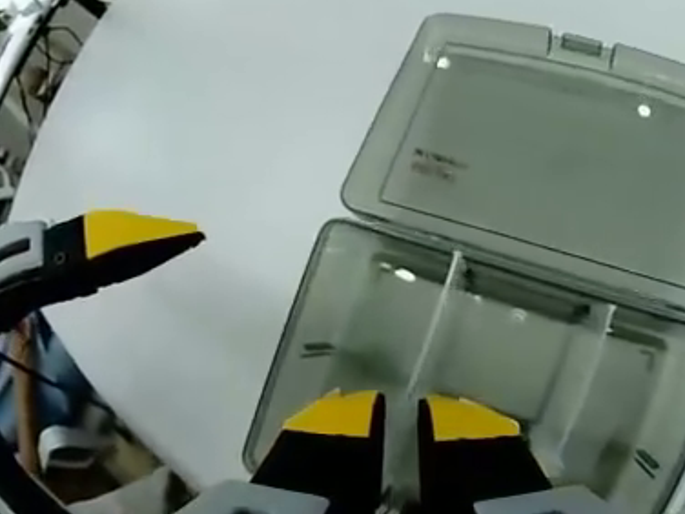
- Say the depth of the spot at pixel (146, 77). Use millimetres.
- 326 millimetres.
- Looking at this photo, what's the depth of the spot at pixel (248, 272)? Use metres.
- 0.217 metres.
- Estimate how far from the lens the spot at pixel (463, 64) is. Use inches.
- 6.3 inches.
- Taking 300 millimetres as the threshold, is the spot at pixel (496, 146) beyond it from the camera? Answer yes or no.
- No.
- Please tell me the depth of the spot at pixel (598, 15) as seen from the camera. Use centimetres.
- 15.6 centimetres.
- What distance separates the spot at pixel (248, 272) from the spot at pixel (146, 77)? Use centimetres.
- 26.2 centimetres.
